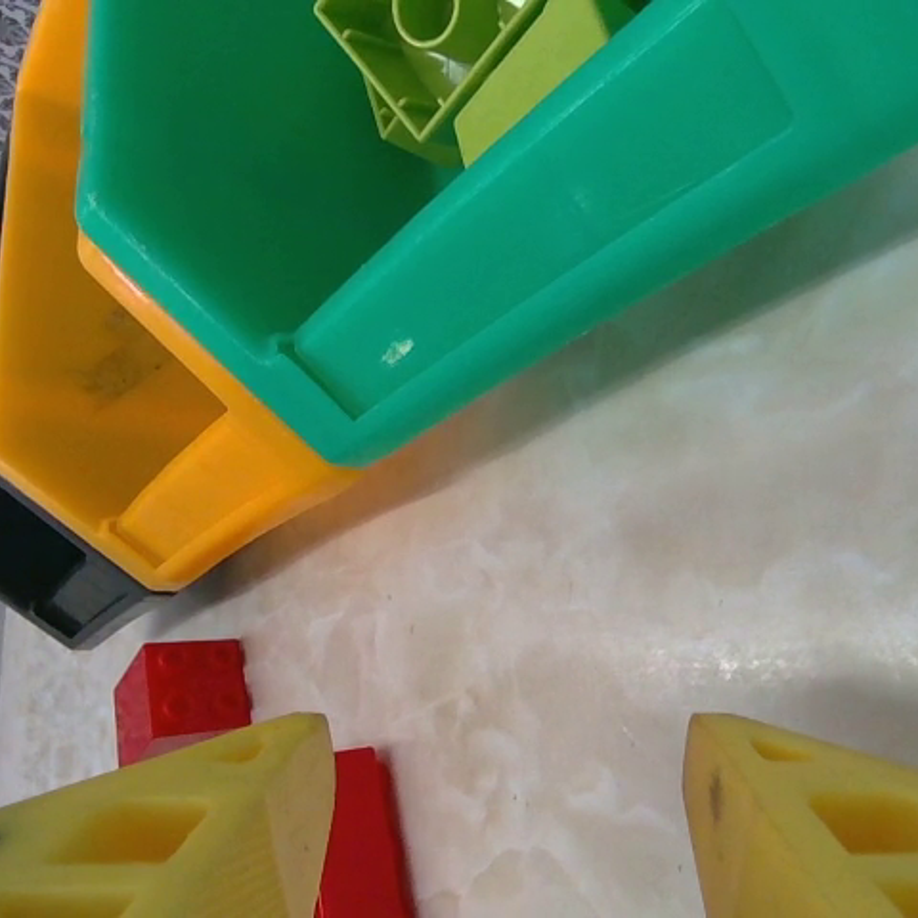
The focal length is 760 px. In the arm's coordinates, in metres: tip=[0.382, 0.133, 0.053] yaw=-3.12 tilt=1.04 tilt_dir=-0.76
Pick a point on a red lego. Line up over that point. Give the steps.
Red lego: pixel (184, 693)
Going straight down, the gripper lands at: (707, 722)
Error right in the image: about -0.182 m
Error up in the image: about -0.006 m (measured parallel to the ground, though from here the point appears above the landing spot)
Image right, in the arm's axes = (cos(yaw), sin(yaw)) = (cos(-3.12), sin(-3.12)) = (-1.000, -0.022)
Image up, in the arm's axes = (-sin(yaw), cos(yaw)) = (0.022, -1.000)
Move = error right * image right + error up * image up = -0.182 * (-1.000, -0.022) + (-0.006) * (0.022, -1.000) = (0.182, 0.010) m
Goal = tip + move = (0.382, 0.133) + (0.182, 0.010) = (0.564, 0.143) m
Length of the move = sqrt(0.182^2 + 0.010^2) = 0.182 m
Lined up to begin with (within 0.02 m)? 0.182 >= 0.02, so no
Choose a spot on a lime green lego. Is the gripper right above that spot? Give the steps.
Lime green lego: pixel (570, 29)
Going straight down, the gripper lands at: (707, 722)
Error right in the image: about 0.010 m (measured parallel to the ground, though from here the point appears left of the landing spot)
Error up in the image: about 0.100 m
Image right, in the arm's axes = (cos(yaw), sin(yaw)) = (cos(-3.12), sin(-3.12)) = (-1.000, -0.022)
Image up, in the arm's axes = (-sin(yaw), cos(yaw)) = (0.022, -1.000)
Move = error right * image right + error up * image up = 0.010 * (-1.000, -0.022) + 0.100 * (0.022, -1.000) = (-0.008, -0.100) m
Goal = tip + move = (0.382, 0.133) + (-0.008, -0.100) = (0.374, 0.033) m
Length of the move = sqrt((-0.008)^2 + (-0.100)^2) = 0.100 m
Lined up (within 0.02 m)? 0.100 >= 0.02, so no
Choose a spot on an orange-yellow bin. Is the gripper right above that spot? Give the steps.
Orange-yellow bin: pixel (119, 429)
Going straight down, the gripper lands at: (707, 722)
Error right in the image: about -0.179 m
Error up in the image: about 0.076 m
Image right, in the arm's axes = (cos(yaw), sin(yaw)) = (cos(-3.12), sin(-3.12)) = (-1.000, -0.022)
Image up, in the arm's axes = (-sin(yaw), cos(yaw)) = (0.022, -1.000)
Move = error right * image right + error up * image up = -0.179 * (-1.000, -0.022) + 0.076 * (0.022, -1.000) = (0.181, -0.072) m
Goal = tip + move = (0.382, 0.133) + (0.181, -0.072) = (0.563, 0.061) m
Length of the move = sqrt(0.181^2 + (-0.072)^2) = 0.195 m
Lined up (within 0.02 m)? 0.195 >= 0.02, so no
